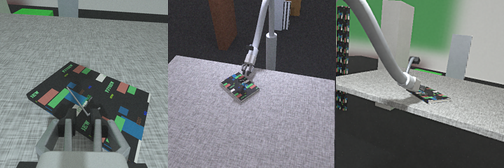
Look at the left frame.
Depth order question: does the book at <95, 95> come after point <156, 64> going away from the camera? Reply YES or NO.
NO
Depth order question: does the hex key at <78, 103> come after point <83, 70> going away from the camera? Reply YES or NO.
NO
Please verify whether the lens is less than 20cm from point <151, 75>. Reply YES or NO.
NO
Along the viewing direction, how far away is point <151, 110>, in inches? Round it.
Roughly 9in from the viewpoint.
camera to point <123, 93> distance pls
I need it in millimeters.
It's about 229mm away.
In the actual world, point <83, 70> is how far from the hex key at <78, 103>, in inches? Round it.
~4in
